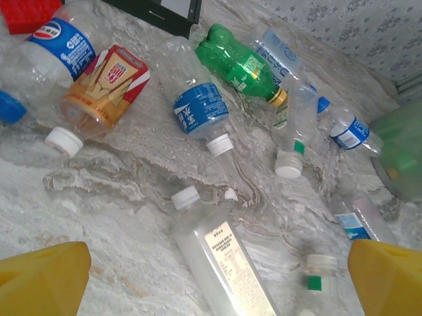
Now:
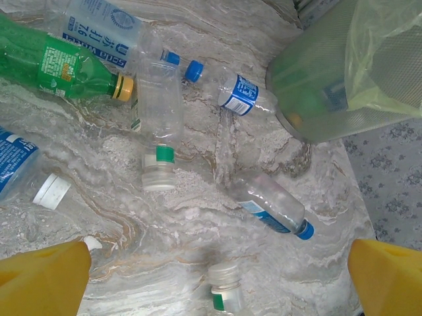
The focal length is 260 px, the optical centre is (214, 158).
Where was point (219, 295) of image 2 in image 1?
[318, 277]
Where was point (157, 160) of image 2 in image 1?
[294, 149]
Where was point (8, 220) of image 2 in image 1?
[191, 153]
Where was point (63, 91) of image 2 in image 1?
[245, 85]
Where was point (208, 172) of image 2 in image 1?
[316, 182]
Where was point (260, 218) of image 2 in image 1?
[354, 235]
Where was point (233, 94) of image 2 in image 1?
[348, 128]
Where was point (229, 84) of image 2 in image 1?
[348, 120]
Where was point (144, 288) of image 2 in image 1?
[257, 247]
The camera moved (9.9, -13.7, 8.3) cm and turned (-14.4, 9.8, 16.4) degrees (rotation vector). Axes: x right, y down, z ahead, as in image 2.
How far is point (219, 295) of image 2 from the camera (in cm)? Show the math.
Same point in image 1: (318, 277)
Lens distortion: small
Without the rotation = (318, 277) rotated by (14.4, -9.8, -16.4) degrees = (282, 178)
Parallax in y = 178 - 295 = -117 px
Pixels from centre = 178 - 158 = 20 px
Depth = (focal length * move down - pixels from centre * move ahead) / parallax = (260 * (-13.7) - 20 * 8.3) / (-117) = (-3562 - 166) / (-117) = -3728 / (-117) = 31.9 cm
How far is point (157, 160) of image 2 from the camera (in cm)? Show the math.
Same point in image 1: (294, 149)
Lens distortion: small
Without the rotation = (294, 149) rotated by (14.4, -9.8, -16.4) degrees = (235, 67)
Parallax in y = 67 - 160 = -93 px
Pixels from centre = 67 - 158 = -91 px
Depth = (focal length * move down - pixels from centre * move ahead) / parallax = (260 * (-13.7) - (-91) * 8.3) / (-93) = (-3562 - (-755.3)) / (-93) = -2806.7 / (-93) = 30.2 cm
